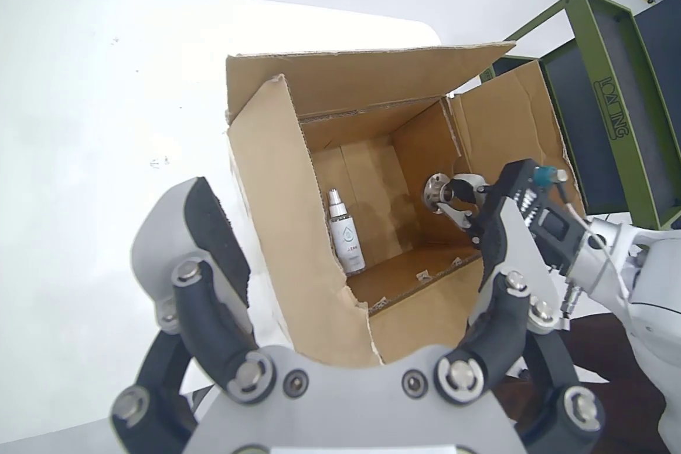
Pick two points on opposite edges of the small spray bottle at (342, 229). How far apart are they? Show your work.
Physical size ≈ 14.1 cm
Edge pixels: (331, 189), (355, 273)
Apparent size = √((355 − 331)² + (273 − 189)²) = 87 px
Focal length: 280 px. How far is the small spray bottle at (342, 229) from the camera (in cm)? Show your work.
Depth = focal length × physical size ÷ apparent size = 280 × 14.1 ÷ 87 = 45.4 cm
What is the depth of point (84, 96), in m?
0.360
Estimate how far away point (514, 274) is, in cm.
8.7
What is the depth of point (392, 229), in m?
0.522
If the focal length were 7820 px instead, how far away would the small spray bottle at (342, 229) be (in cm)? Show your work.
Depth = focal length × physical size ÷ apparent size = 7820 × 14.1 ÷ 87 = 1267.4 cm
